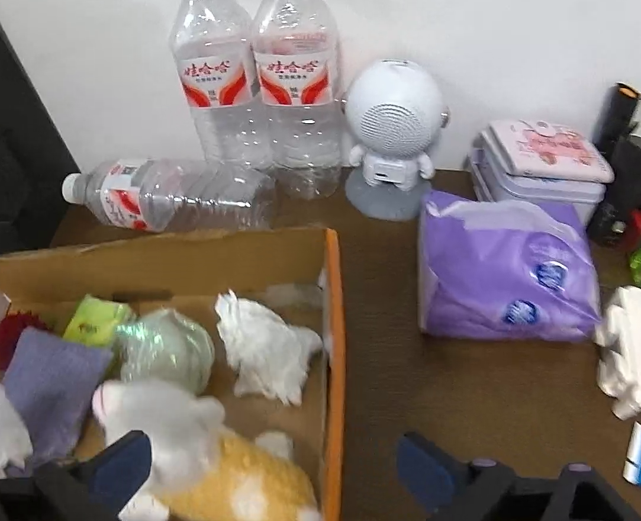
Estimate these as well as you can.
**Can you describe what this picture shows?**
A robot gripper is above a brown table with an open box of soft toys and other items, plastic bottles, a white robot-shaped figure and a purple package of tissues or wipes.

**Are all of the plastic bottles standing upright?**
No, one of the bottles is lying on its side.

**Estimate the camera's range to the point at (39,3). [cm] A rough figure will do.**
29 cm.

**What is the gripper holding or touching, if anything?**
Nothing, it looks empty

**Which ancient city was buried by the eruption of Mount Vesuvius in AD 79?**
Pompeii

